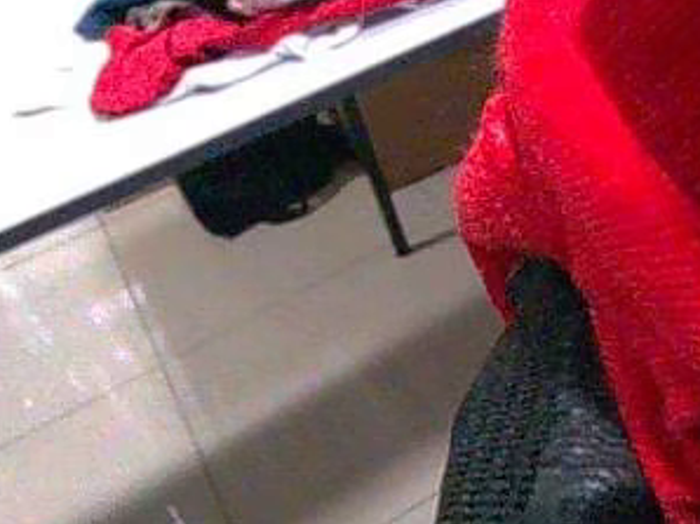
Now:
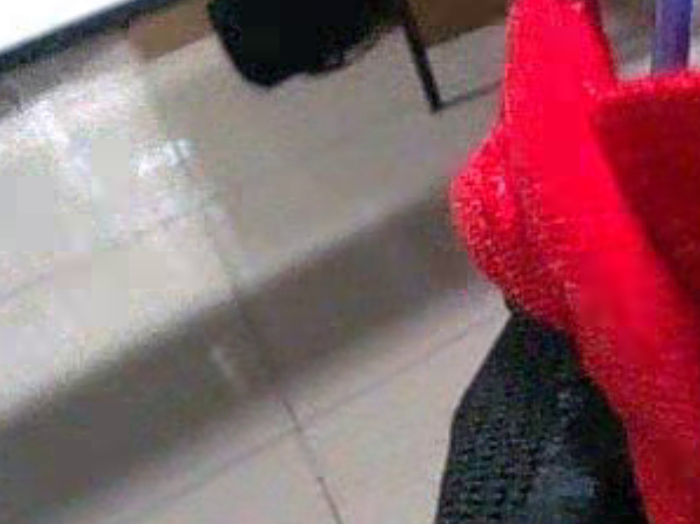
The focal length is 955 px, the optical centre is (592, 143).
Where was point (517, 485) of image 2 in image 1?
on the gripper
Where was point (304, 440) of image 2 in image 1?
out of view
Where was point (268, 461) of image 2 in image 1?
out of view
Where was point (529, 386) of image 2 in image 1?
on the gripper
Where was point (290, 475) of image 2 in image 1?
out of view
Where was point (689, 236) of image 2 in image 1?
on the gripper
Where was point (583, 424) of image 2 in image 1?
on the gripper
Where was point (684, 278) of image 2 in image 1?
on the gripper
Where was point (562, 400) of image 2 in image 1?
on the gripper
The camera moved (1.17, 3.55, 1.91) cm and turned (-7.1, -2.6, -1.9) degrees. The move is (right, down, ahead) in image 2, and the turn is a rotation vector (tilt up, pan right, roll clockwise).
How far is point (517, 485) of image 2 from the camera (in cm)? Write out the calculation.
Match in image 1: it moves with the camera, so can't triangulate
Depth by eye ≈ 6.2 cm
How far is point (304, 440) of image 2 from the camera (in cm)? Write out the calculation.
Match in image 1: out of view, so can't triangulate
Depth by eye ≈ 111.8 cm
